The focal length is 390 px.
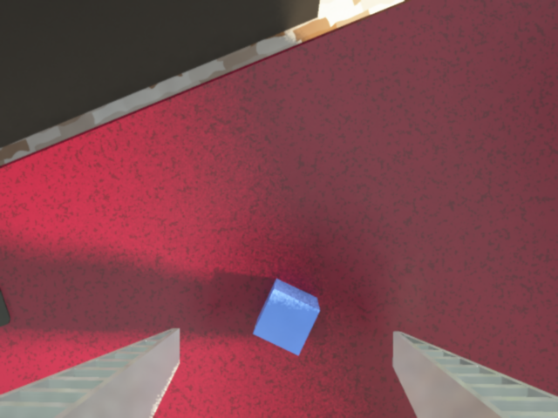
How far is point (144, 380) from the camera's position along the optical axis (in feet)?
0.412

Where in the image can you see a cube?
[287, 317]

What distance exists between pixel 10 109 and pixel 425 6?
891 millimetres

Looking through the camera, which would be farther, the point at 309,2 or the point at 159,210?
the point at 309,2

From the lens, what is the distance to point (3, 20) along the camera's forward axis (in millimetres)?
555

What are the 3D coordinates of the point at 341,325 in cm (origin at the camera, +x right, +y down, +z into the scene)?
(3.0, 5.7, 18.9)

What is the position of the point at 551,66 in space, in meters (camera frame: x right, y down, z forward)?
(0.128, -0.067, 0.183)

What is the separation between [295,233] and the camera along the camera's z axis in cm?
18.9

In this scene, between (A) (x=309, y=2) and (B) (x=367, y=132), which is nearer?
(B) (x=367, y=132)

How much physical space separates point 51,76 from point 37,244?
0.690 meters

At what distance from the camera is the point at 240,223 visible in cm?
19.0

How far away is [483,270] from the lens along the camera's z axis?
18.6cm

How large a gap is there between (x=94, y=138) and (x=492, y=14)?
20.1cm

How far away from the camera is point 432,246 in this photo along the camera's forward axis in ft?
0.612

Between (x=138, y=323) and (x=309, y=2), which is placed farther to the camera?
(x=309, y=2)

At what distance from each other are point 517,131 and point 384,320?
0.361ft

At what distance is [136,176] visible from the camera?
0.629 feet

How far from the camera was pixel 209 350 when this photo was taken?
192mm
